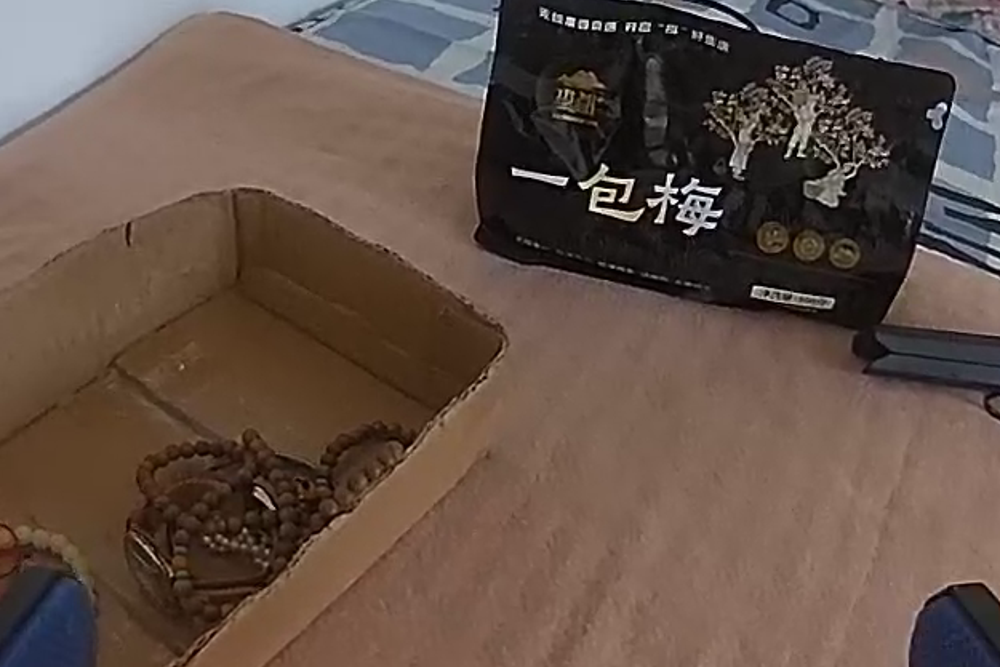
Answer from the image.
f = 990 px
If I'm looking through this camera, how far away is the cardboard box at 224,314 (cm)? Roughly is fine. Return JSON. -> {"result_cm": 46}
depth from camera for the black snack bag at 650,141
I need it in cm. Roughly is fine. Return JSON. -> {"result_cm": 50}
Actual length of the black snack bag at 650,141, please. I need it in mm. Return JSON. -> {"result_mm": 236}
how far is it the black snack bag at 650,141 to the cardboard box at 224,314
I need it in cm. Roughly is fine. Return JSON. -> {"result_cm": 23}
